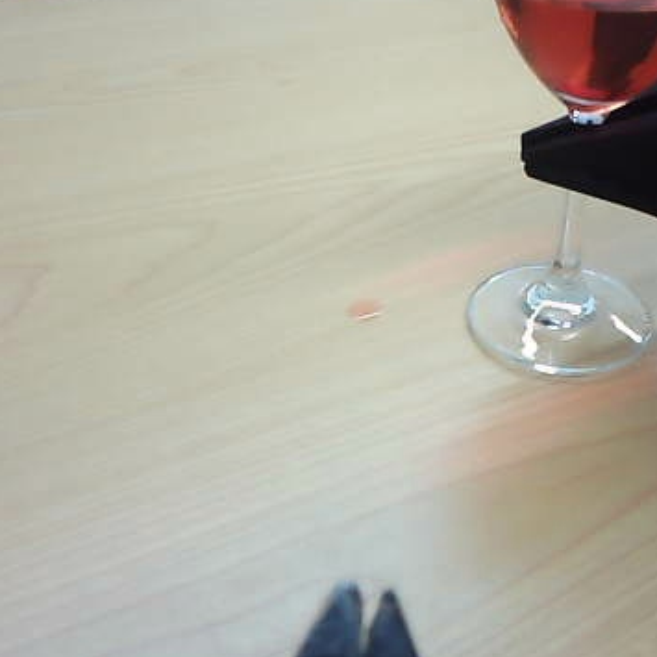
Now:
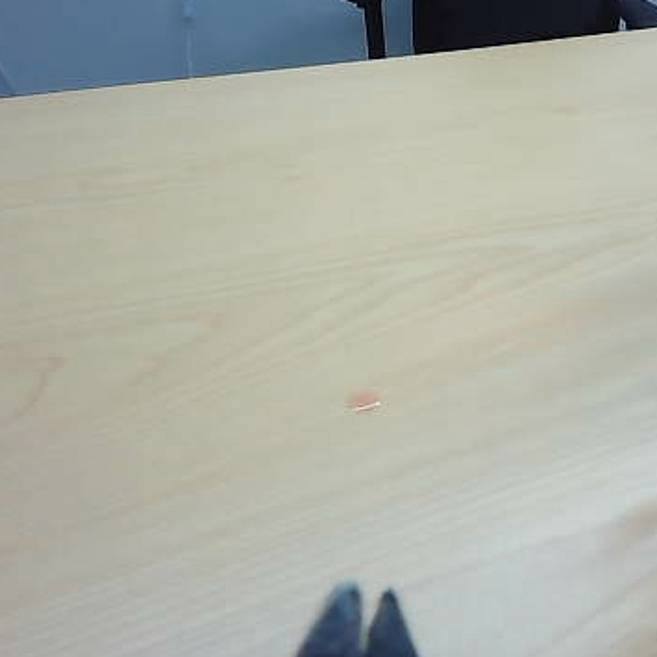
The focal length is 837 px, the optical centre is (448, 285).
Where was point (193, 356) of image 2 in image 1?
[185, 264]
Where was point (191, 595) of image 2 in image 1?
[186, 504]
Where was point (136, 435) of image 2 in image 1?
[127, 344]
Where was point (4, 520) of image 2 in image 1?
out of view
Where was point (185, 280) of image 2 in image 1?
[177, 187]
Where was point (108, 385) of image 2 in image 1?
[97, 294]
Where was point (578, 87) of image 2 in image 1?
out of view
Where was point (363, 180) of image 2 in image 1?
[362, 84]
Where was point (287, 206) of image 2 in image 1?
[283, 111]
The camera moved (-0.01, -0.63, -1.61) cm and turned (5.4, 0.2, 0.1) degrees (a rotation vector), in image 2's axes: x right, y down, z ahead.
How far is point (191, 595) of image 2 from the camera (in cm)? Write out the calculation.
Same point in image 1: (186, 504)
Lens distortion: small
Without the rotation = (186, 504) rotated by (-5.4, -0.2, -0.1) degrees = (175, 591)
Shift in x = 175 - 191 = -16 px
Pixels from centre = 175 - 448 = -273 px
Depth = (focal length * move right - pixels from centre * move ahead) / shift = (837 * (-0.01) - (-273) * (-1.61)) / (-16) = (-8.37 - 439.53) / (-16) = -447.9 / (-16) = 28.0 cm
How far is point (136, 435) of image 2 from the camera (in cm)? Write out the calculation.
Same point in image 1: (127, 344)
Lens distortion: small
Without the rotation = (127, 344) rotated by (-5.4, -0.2, -0.1) degrees = (120, 425)
Shift in x = 120 - 136 = -16 px
Pixels from centre = 120 - 448 = -328 px
Depth = (focal length * move right - pixels from centre * move ahead) / shift = (837 * (-0.01) - (-328) * (-1.61)) / (-16) = (-8.37 - 528.08) / (-16) = -536.45 / (-16) = 33.5 cm
